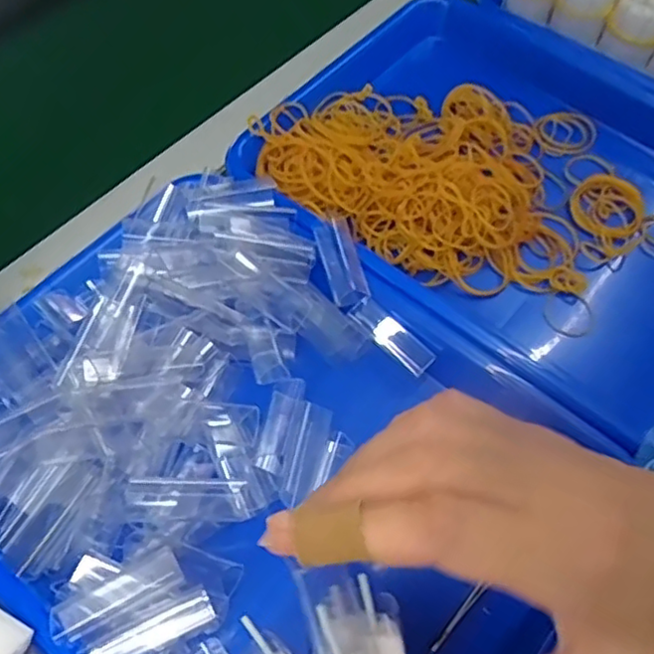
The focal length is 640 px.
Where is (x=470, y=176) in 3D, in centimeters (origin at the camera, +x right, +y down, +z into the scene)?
(9.0, -9.3, 41.6)

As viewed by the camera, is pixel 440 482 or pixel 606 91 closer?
pixel 440 482

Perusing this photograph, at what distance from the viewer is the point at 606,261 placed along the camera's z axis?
419 mm

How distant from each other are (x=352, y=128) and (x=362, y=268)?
0.423 feet

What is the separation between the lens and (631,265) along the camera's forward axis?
419mm

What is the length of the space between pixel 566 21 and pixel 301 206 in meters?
0.25

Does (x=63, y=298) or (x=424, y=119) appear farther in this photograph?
(x=424, y=119)

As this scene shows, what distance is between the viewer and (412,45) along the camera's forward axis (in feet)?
1.78

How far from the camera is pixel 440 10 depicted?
50.9 centimetres

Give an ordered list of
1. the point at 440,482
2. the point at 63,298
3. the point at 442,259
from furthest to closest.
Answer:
1. the point at 442,259
2. the point at 63,298
3. the point at 440,482

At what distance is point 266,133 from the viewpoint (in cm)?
43.1

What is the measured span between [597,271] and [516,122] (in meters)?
0.13

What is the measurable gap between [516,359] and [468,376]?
0.089 ft

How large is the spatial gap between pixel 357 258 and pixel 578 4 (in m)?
0.26

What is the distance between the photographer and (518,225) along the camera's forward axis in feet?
1.38

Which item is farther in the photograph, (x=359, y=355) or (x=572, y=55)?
(x=572, y=55)

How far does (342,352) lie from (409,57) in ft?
0.99

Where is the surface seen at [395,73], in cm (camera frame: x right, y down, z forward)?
(5.7, -21.1, 56.5)

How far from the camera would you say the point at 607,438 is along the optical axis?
331 mm

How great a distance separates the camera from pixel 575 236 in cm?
42.6

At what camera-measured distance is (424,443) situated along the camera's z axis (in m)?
0.20

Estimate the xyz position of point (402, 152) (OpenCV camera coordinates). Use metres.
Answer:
(0.049, -0.112, 0.434)

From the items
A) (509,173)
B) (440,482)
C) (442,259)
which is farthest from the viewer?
(509,173)
